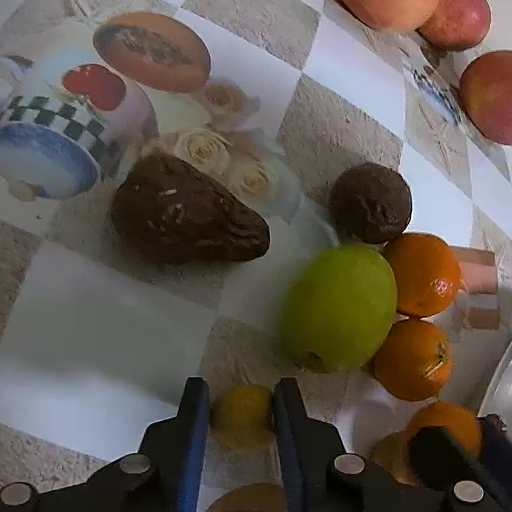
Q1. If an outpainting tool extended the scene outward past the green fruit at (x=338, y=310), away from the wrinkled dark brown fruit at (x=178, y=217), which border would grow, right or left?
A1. right

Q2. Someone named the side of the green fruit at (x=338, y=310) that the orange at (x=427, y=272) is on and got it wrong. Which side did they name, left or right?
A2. left

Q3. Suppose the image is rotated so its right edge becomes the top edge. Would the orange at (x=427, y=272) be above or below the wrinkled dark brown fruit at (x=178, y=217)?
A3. above

